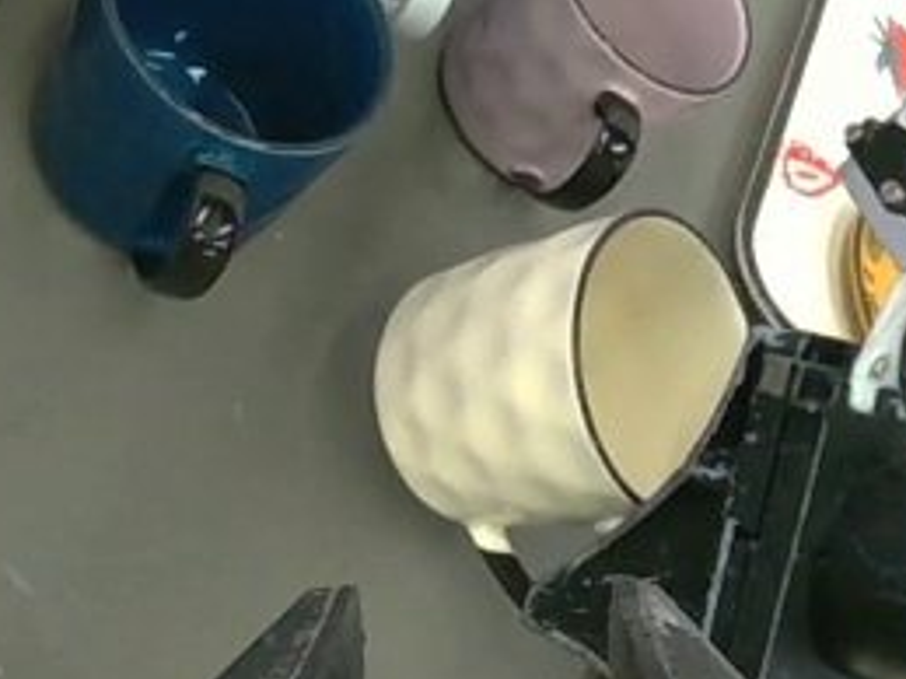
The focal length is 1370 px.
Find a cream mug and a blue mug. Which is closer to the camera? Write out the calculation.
Cream mug: at (550, 372), depth ≈ 36.5 cm
Blue mug: at (225, 64), depth ≈ 45.0 cm
Depths: 36.5 < 45.0
Closer to the camera: cream mug
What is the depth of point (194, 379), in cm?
43.5
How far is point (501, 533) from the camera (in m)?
0.446
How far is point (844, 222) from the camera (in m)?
0.631
